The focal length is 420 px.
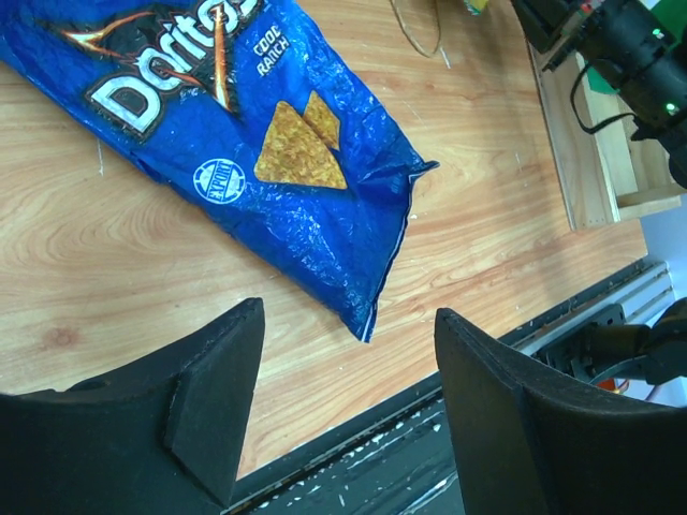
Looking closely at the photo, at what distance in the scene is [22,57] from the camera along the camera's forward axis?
20.4 centimetres

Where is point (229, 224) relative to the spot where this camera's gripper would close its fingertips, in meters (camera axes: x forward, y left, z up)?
(0.108, 0.073, 0.041)

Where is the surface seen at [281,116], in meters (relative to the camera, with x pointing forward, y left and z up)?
(0.284, 0.046, 0.098)

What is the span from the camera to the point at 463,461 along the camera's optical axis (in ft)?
0.363

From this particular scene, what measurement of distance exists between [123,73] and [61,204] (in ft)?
0.272

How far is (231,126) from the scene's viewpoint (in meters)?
0.253

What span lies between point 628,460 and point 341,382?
27.4 cm

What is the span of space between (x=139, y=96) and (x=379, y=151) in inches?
6.98

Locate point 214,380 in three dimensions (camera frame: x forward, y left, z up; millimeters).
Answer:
(98, 32, -28)

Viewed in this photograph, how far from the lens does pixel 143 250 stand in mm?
250

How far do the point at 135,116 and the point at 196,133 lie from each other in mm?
34

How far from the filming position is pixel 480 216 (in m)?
0.431

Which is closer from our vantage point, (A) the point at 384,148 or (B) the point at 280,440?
(B) the point at 280,440

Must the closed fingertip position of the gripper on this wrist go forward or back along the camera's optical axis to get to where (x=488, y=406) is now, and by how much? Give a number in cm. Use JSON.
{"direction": "back", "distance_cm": 5.8}

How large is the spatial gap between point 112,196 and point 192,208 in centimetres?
4.6

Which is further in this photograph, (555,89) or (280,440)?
(555,89)

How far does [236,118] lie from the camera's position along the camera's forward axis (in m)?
0.261

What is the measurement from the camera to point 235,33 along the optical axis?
0.275m

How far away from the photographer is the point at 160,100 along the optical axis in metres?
0.245

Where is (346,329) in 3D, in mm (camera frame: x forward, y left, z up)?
(322, 3, -52)

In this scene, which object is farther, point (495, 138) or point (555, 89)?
point (555, 89)

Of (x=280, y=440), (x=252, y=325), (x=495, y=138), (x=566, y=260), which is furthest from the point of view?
(x=566, y=260)

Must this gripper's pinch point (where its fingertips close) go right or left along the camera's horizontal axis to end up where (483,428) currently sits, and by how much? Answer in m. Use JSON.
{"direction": "right", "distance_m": 0.031}

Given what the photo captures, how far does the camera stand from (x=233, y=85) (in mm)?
271

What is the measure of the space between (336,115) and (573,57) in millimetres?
353

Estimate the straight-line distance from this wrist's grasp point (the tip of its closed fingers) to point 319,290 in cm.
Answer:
13.3

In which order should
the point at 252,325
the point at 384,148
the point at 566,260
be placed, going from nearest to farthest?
the point at 252,325, the point at 384,148, the point at 566,260
